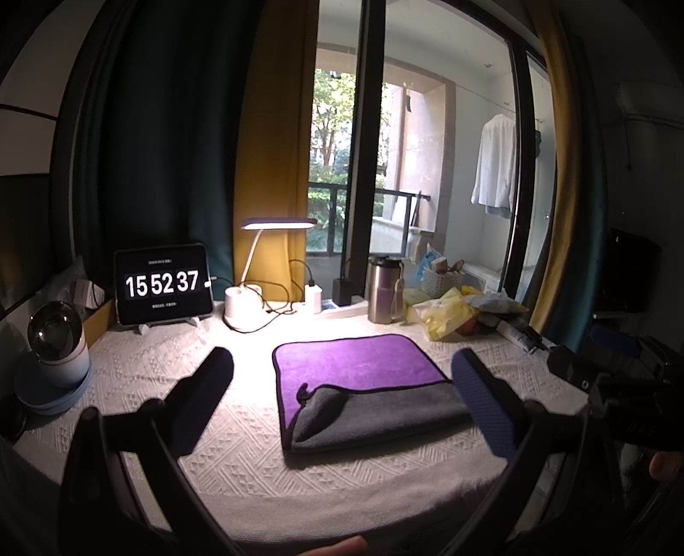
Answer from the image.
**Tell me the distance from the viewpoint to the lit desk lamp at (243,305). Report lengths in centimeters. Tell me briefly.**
Around 57.8 cm.

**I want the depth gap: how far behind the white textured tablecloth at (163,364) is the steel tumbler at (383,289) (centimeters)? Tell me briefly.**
by 22.9 cm

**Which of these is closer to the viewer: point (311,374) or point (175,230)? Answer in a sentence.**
That's point (311,374).

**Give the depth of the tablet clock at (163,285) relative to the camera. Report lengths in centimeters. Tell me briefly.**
Close to 51.1 cm.

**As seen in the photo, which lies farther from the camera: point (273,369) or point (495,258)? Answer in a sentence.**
My answer is point (495,258).

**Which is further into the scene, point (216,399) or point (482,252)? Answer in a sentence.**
Point (482,252) is further.

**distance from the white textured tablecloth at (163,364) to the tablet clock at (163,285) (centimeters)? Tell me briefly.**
About 20.9 cm.

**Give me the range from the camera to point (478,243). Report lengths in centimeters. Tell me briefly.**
251.9 cm or so.

